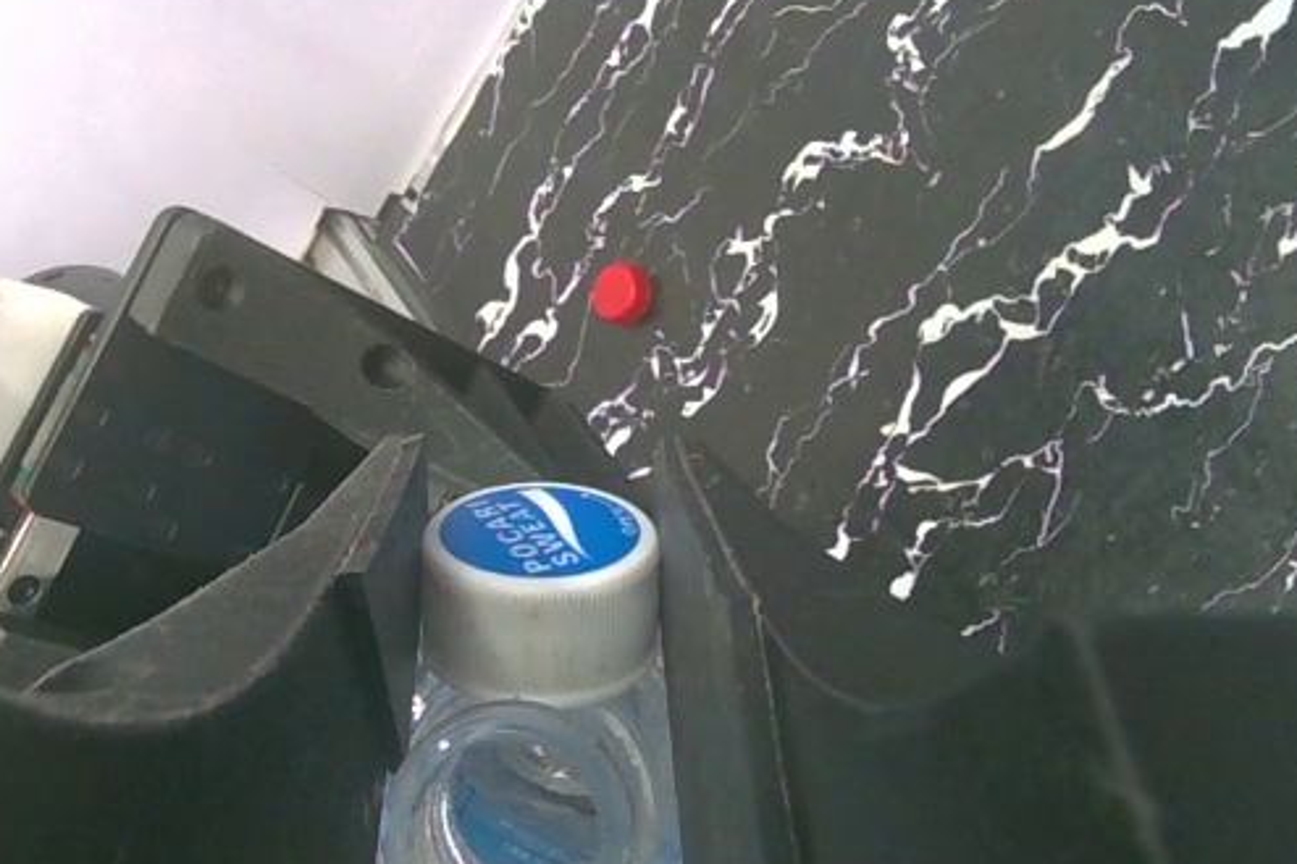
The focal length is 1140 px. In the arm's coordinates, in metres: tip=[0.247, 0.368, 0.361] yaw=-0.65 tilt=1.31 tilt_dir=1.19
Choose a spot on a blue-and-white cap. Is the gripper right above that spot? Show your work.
Blue-and-white cap: pixel (542, 584)
Spot straight below the gripper: (1260, 594)
Gap right in the image: about 0.011 m (measured parallel to the ground, though from here the point appears left of the landing spot)
Gap up in the image: about -0.017 m
Image right, in the arm's axes = (cos(yaw), sin(yaw)) = (cos(-0.65), sin(-0.65)) = (0.796, -0.605)
Image up, in the arm's axes = (-sin(yaw), cos(yaw)) = (0.605, 0.796)
Move = gap right * image right + gap up * image up = 0.011 * (0.796, -0.605) + (-0.017) * (0.605, 0.796) = (-0.002, -0.020) m
Goal = tip + move = (0.247, 0.368) + (-0.002, -0.020) = (0.245, 0.348) m
Distance to move = sqrt((-0.002)^2 + (-0.020)^2) = 0.02010 m
Lined up (within 0.02 m)? 0.02010 >= 0.02, so no
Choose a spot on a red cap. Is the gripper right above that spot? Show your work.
Red cap: pixel (623, 292)
Spot straight below the gripper: (1260, 594)
Gap right in the image: about -0.264 m
Gap up in the image: about 0.170 m
Image right, in the arm's axes = (cos(yaw), sin(yaw)) = (cos(-0.65), sin(-0.65)) = (0.796, -0.605)
Image up, in the arm's axes = (-sin(yaw), cos(yaw)) = (0.605, 0.796)
Move = gap right * image right + gap up * image up = -0.264 * (0.796, -0.605) + 0.170 * (0.605, 0.796) = (-0.107, 0.295) m
Goal = tip + move = (0.247, 0.368) + (-0.107, 0.295) = (0.140, 0.663) m
Distance to move = sqrt((-0.107)^2 + 0.295^2) = 0.314 m
Lined up (within 0.02 m)? 0.314 >= 0.02, so no
